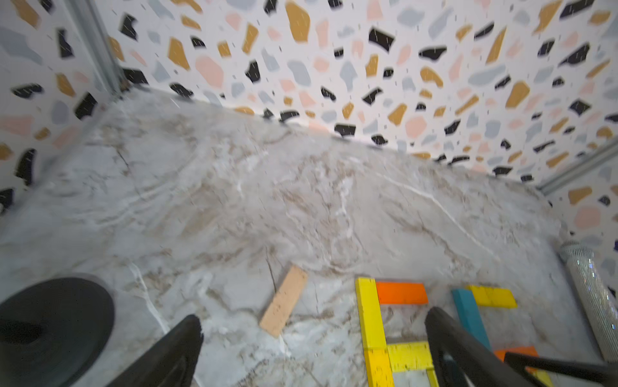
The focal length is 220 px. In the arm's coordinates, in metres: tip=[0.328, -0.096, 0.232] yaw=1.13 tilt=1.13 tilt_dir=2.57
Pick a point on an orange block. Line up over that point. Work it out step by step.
Orange block: at (408, 293)
Spot straight below the gripper: (259, 356)
Gap right in the picture ≈ 0.223 m
Gap up in the picture ≈ 0.079 m
Picture right, in the arm's axes = (cos(yaw), sin(yaw)) = (cos(1.13), sin(1.13)) = (0.427, 0.904)
Picture up, in the arm's axes = (-sin(yaw), cos(yaw)) = (-0.904, 0.427)
Move = gap right × picture right + gap up × picture up = 0.223 × (0.427, 0.904) + 0.079 × (-0.904, 0.427) = (0.024, 0.235) m
Goal = tip + move = (0.328, -0.096) + (0.024, 0.235) = (0.352, 0.139) m
Distance to move = √(0.024² + 0.235²) = 0.236 m
Lined up to begin with (within 0.02 m)? 0.236 ≥ 0.02, so no
